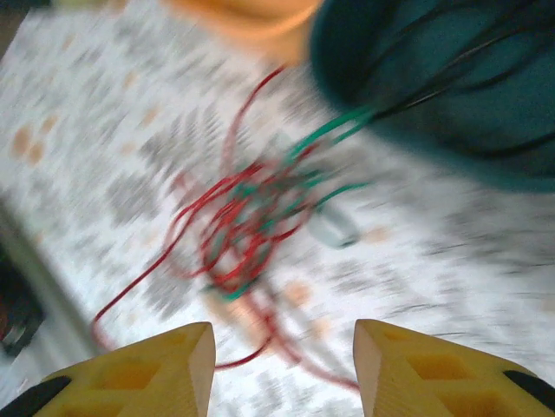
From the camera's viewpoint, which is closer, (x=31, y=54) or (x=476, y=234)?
(x=476, y=234)

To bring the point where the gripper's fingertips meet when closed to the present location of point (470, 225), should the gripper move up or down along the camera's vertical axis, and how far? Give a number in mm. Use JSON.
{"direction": "up", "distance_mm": 25}

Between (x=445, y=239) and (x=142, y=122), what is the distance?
28.7cm

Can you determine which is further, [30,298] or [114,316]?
[30,298]

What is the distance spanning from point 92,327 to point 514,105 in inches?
14.91

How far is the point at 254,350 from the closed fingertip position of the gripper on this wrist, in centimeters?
16.6

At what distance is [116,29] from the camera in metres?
0.374

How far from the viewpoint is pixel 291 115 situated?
26.2 centimetres

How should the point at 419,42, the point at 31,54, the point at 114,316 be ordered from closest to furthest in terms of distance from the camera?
the point at 419,42
the point at 114,316
the point at 31,54

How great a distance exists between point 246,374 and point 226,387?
2.0cm

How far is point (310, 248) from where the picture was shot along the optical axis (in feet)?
0.783

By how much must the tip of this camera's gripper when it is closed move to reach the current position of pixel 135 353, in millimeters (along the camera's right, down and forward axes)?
(-32, -4, -21)

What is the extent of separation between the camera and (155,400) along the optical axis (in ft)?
0.185

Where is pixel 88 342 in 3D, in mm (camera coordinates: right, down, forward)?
(-181, 127, 317)

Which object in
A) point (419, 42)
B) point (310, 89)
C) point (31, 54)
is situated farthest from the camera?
point (31, 54)

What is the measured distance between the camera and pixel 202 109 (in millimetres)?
301

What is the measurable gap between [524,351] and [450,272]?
2.07 inches

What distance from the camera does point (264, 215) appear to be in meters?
0.258

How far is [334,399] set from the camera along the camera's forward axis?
0.215 meters

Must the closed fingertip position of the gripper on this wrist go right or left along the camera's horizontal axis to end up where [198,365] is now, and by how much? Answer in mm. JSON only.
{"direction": "left", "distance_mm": 20}

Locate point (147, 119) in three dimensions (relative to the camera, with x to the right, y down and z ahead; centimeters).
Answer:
(-12.9, -8.7, 33.0)

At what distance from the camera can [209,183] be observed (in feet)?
0.935

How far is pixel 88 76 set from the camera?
0.383m

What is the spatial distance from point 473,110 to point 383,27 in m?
0.084

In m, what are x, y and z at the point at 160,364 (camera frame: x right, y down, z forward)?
(-0.024, 0.032, 0.069)

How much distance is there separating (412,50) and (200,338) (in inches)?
8.83

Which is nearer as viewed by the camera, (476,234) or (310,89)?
(476,234)
